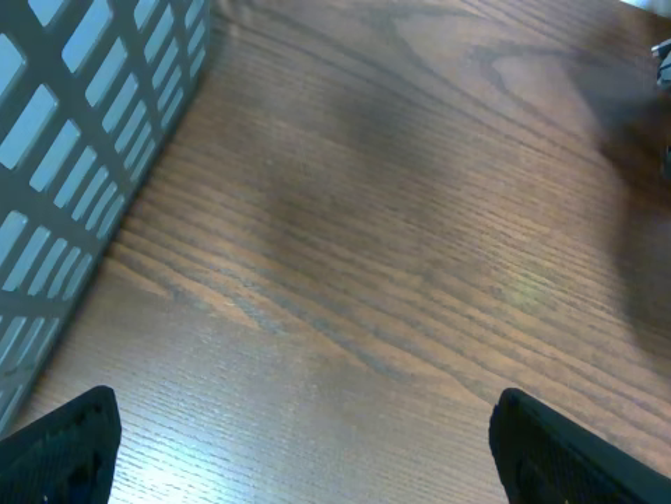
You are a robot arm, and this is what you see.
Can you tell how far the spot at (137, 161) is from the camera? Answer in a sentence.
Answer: The spot at (137, 161) sits 23.8 cm from the camera.
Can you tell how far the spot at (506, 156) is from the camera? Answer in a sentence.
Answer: The spot at (506, 156) sits 34.4 cm from the camera.
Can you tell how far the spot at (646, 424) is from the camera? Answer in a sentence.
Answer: The spot at (646, 424) sits 31.7 cm from the camera.
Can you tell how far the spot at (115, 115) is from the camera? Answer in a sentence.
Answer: The spot at (115, 115) sits 18.2 cm from the camera.
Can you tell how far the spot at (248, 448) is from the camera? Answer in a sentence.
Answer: The spot at (248, 448) sits 27.2 cm from the camera.
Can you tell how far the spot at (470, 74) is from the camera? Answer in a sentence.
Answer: The spot at (470, 74) sits 35.4 cm from the camera.
